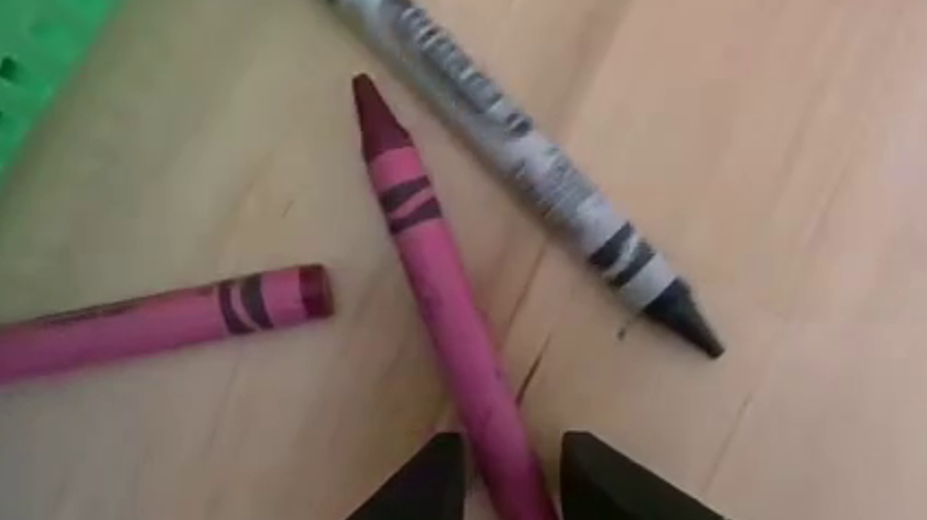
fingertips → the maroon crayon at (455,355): 2.0 cm
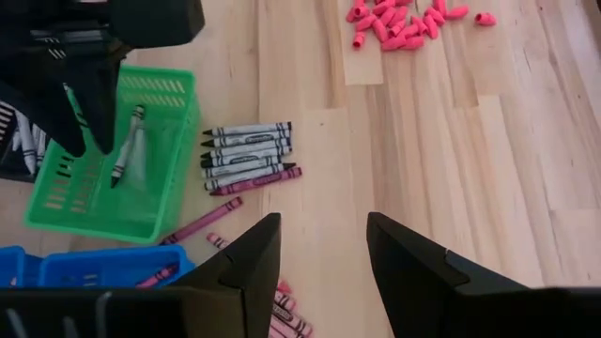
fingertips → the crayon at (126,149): 27.2 cm
